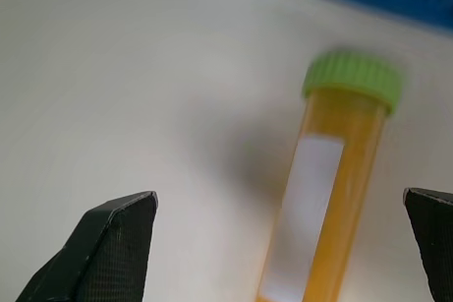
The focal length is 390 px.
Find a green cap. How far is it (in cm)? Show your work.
Location: (363, 74)
Edge pixels: (308, 70), (401, 87)
Apparent size = √((401 − 308)² + (87 − 70)²) = 95 px
True size ≈ 3.5 cm
Depth = focal length × true size ÷ apparent size = 390 × 3.5 ÷ 95 = 14.4 cm
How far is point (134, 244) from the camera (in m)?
0.087
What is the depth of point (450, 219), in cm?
8.3
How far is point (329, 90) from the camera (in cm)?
14.0
